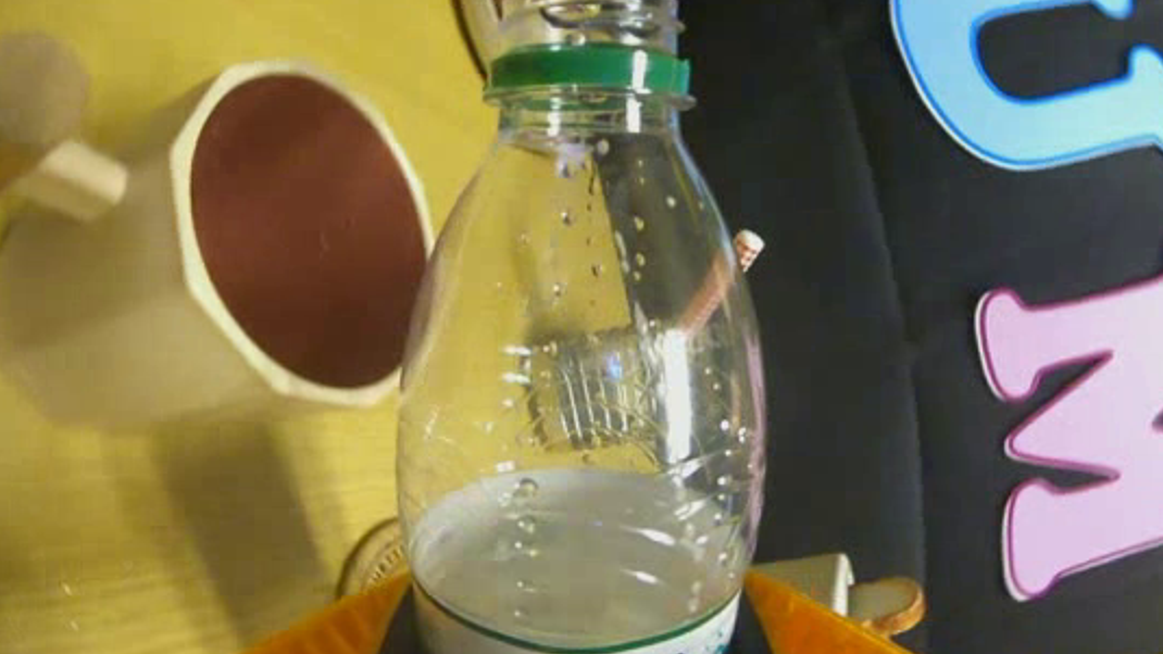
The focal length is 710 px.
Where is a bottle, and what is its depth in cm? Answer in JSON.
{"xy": [581, 359], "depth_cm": 9.5}
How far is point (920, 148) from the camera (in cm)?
61.3
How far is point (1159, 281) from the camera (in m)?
0.52
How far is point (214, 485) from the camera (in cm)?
22.6
